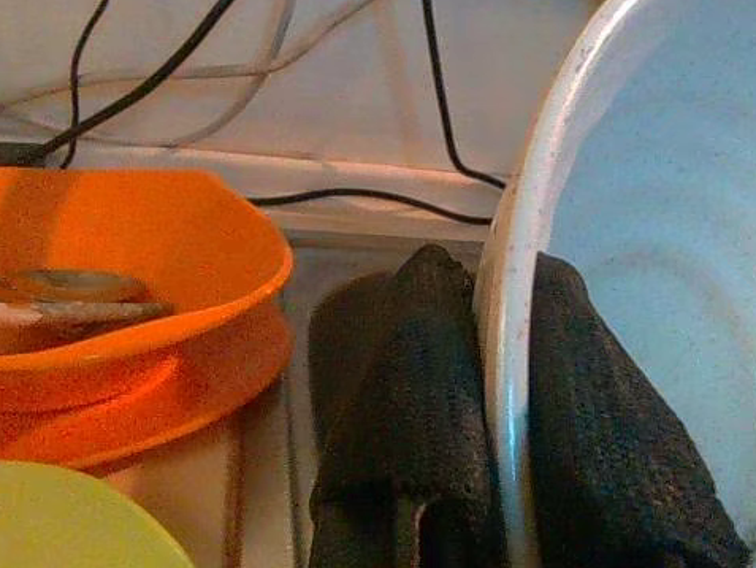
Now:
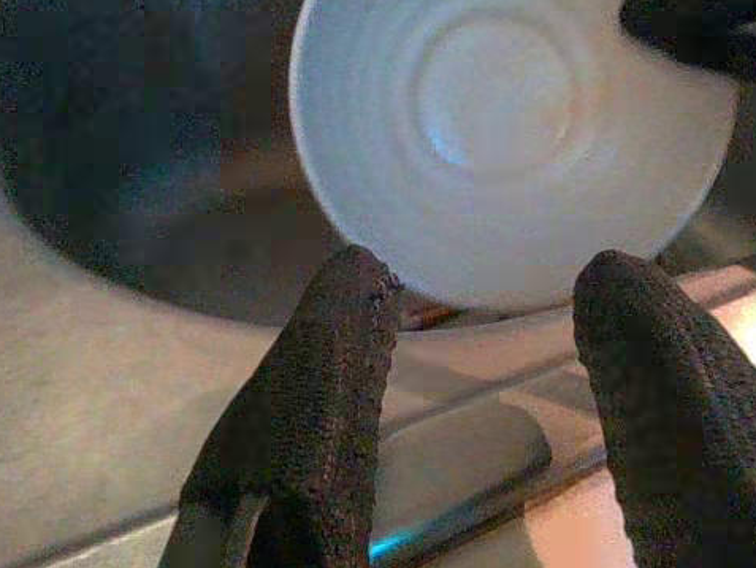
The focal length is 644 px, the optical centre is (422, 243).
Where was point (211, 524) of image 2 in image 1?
on the gripper
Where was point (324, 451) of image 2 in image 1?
on the gripper
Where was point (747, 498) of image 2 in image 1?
on the gripper
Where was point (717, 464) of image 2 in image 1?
on the gripper
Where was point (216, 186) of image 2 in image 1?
hidden
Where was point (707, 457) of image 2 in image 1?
on the gripper
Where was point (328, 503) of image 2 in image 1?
on the gripper
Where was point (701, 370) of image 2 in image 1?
on the gripper
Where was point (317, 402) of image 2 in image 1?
on the gripper
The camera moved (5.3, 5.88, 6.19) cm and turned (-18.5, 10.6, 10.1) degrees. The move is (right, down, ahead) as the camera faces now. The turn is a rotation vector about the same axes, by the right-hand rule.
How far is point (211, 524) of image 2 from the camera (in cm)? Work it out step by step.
Match in image 1: it moves with the camera, so can't triangulate
Depth by eye ≈ 5.9 cm
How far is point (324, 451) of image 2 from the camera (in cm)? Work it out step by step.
Match in image 1: it moves with the camera, so can't triangulate
Depth by eye ≈ 6.3 cm
